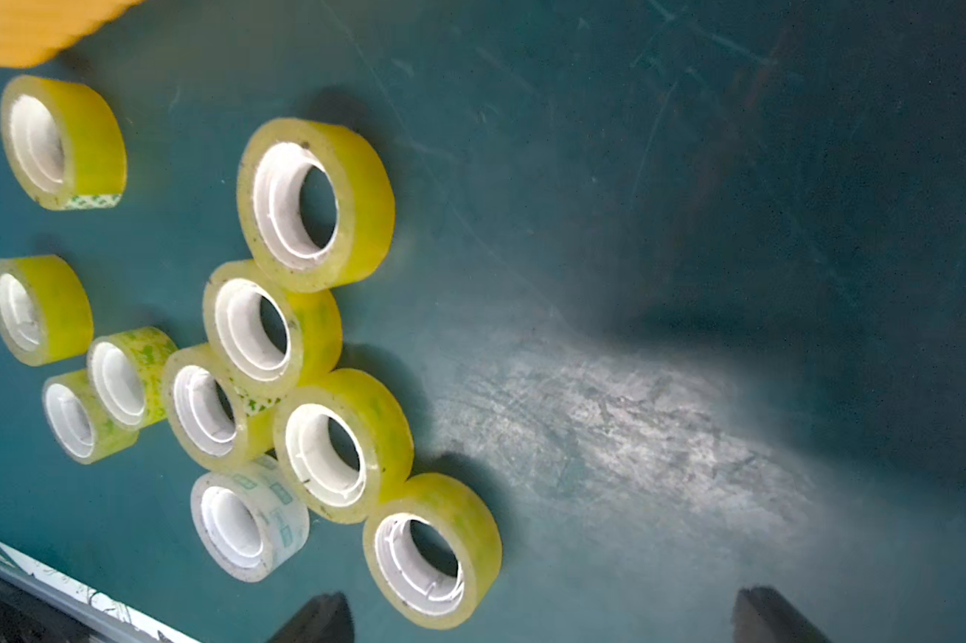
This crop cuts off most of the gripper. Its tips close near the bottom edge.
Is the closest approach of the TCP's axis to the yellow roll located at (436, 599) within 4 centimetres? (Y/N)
N

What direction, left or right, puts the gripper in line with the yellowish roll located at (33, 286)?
left

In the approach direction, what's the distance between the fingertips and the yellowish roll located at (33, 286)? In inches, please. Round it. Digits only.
6

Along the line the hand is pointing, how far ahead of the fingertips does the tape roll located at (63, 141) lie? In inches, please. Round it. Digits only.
6

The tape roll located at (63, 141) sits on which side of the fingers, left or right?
left

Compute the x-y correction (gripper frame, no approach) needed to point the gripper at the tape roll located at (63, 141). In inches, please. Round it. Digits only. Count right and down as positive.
[-7, -3]

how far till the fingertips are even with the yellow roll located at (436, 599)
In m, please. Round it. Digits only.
0.06

